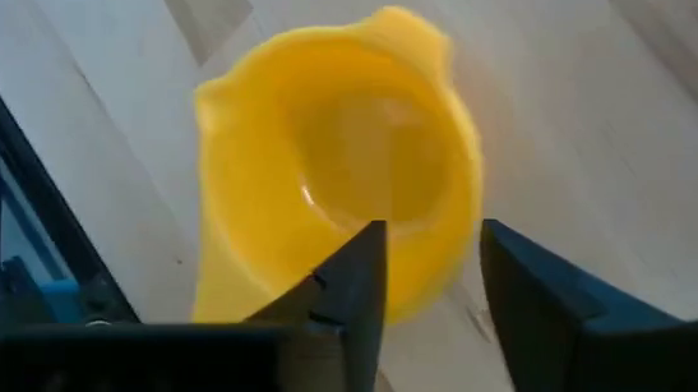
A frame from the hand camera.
Along the gripper's own axes, the yellow cup at (x=338, y=147) is offset from the fingertips by 29 mm to the left, 16 mm up and 27 mm forward.
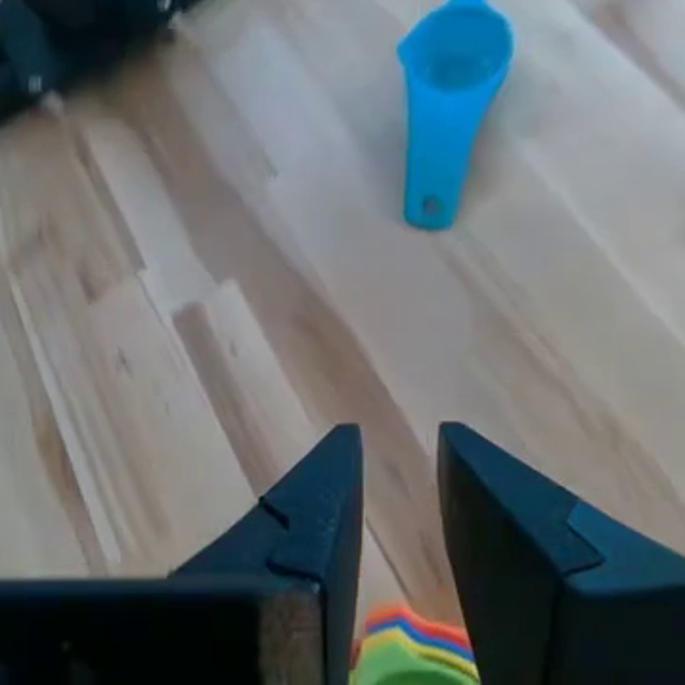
Along the gripper's own axes, the blue cup at (x=456, y=52) is offset from the fingertips by 53 mm to the right, 88 mm up and 302 mm forward.
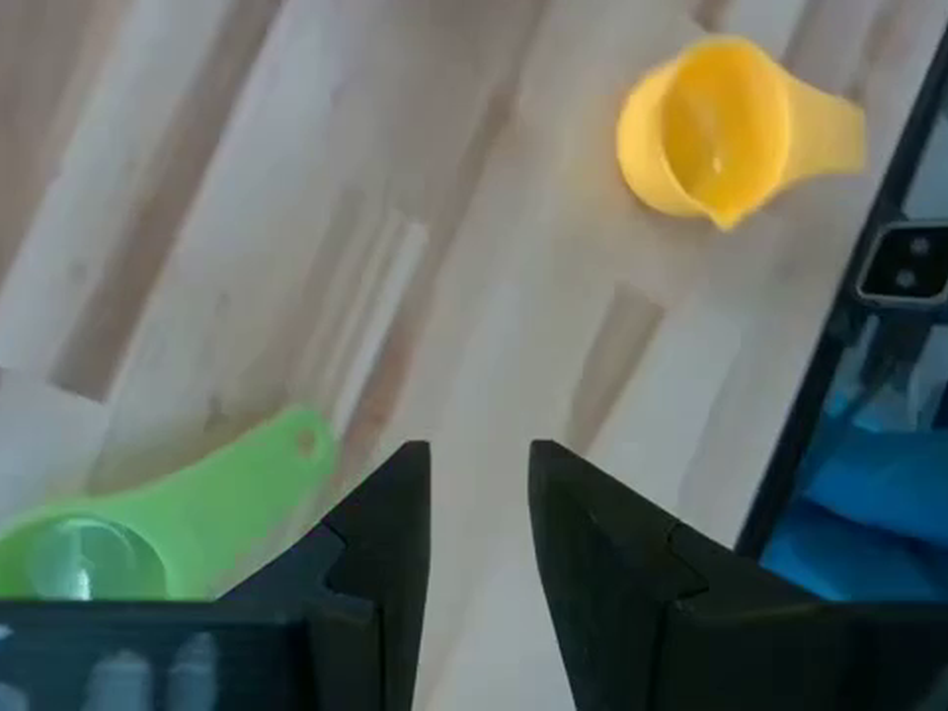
Along the gripper's own axes, the green cup at (x=105, y=561) is offset from the fingertips by 129 mm to the left, 93 mm down and 97 mm forward.
